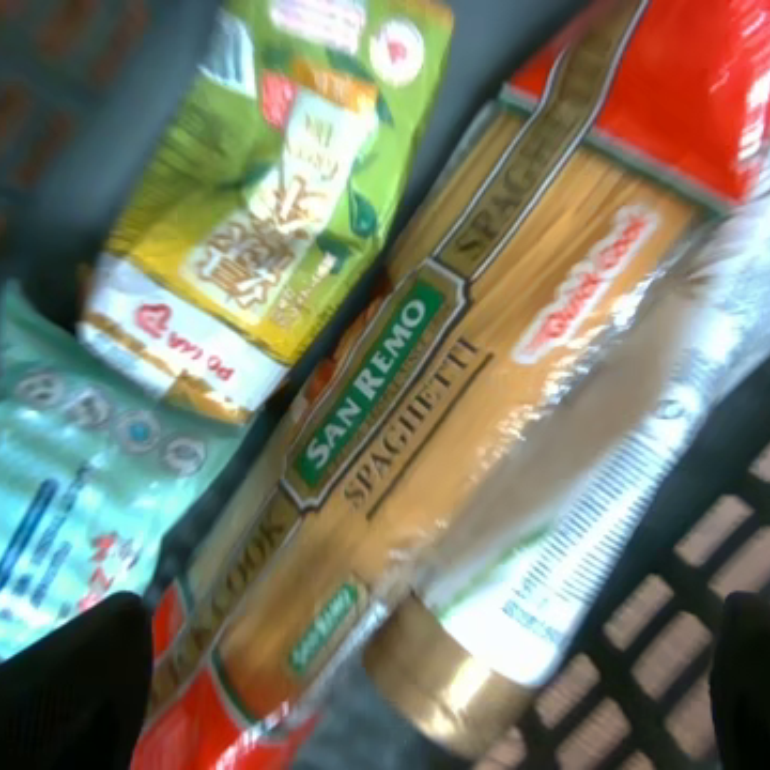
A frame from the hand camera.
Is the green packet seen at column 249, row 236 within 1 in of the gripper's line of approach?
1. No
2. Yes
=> 1
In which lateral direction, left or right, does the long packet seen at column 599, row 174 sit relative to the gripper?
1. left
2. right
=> 2
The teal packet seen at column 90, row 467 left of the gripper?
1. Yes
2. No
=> 1
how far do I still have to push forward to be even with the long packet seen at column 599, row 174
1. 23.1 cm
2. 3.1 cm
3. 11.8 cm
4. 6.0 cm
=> 3
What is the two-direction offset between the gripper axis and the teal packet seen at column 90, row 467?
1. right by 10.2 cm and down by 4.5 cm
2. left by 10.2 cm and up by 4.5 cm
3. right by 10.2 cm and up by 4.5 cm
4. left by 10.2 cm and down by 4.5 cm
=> 4
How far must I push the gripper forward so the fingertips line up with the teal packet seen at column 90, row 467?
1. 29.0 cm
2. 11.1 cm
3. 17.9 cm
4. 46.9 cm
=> 2
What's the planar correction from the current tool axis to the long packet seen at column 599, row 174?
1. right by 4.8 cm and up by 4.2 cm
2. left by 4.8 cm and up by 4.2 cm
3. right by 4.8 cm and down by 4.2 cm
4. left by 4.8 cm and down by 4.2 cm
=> 1
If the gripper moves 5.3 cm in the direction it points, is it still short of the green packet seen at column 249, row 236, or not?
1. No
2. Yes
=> 2
